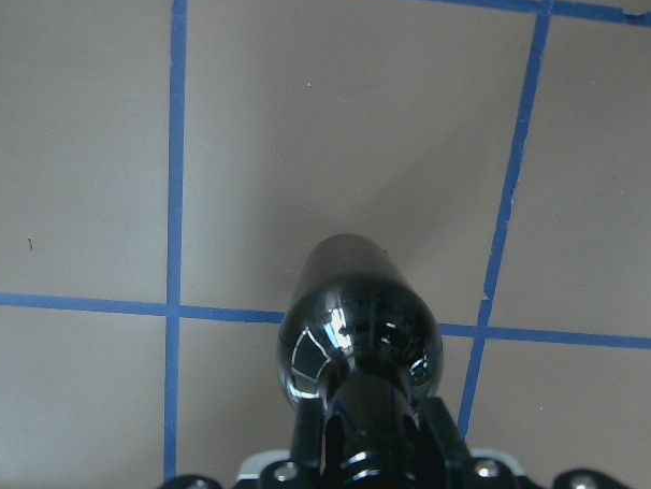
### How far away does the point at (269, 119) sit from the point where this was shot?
346 mm.

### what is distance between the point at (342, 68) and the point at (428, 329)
201 mm.

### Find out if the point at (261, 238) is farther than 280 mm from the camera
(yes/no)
Yes.

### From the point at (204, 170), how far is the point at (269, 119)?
58 mm.

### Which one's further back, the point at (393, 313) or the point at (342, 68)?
The point at (342, 68).

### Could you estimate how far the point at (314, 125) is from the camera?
348 mm.

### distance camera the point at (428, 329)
219 mm.

